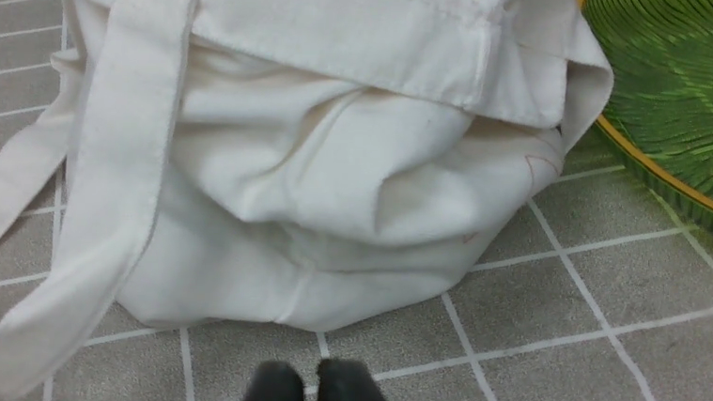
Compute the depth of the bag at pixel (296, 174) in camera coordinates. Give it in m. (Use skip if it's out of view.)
0.227
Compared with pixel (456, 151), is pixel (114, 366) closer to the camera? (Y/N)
N
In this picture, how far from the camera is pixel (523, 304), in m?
0.325
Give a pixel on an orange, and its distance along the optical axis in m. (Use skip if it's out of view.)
skip
